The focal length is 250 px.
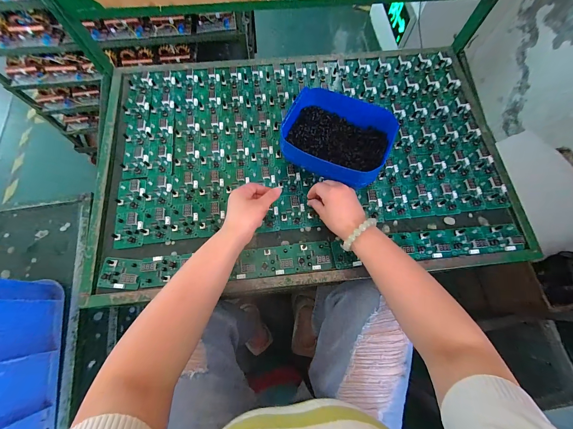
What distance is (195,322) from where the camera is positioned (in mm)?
299

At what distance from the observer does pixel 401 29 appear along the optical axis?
103.3 centimetres

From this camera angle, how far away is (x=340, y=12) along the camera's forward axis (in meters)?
1.624

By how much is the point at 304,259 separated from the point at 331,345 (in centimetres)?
17.1

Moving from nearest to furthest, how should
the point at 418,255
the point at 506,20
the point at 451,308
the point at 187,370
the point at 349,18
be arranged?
the point at 451,308 → the point at 187,370 → the point at 418,255 → the point at 506,20 → the point at 349,18

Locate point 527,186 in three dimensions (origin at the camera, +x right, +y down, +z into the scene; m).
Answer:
(0.790, -0.091, 0.818)

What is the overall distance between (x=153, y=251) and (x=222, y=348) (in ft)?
0.706

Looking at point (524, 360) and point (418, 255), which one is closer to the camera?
point (418, 255)

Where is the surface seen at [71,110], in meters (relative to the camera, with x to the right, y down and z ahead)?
(-0.723, -0.349, 0.837)

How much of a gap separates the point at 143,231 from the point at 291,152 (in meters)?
0.295

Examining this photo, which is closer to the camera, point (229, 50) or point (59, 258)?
point (59, 258)

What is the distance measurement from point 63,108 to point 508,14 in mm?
1628

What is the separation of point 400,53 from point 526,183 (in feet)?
2.063

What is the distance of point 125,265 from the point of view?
420 millimetres

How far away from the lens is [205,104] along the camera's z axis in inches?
20.91

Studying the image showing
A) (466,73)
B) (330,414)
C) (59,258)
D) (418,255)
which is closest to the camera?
(330,414)

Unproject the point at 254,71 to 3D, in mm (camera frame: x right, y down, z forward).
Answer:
(-73, -324, 565)

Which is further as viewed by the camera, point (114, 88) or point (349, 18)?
point (349, 18)

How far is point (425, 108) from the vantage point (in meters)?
0.543

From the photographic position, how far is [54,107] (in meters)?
0.809

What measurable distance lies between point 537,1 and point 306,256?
1241mm

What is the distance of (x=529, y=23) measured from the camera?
893 mm

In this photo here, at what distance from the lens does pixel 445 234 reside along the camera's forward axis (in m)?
0.449
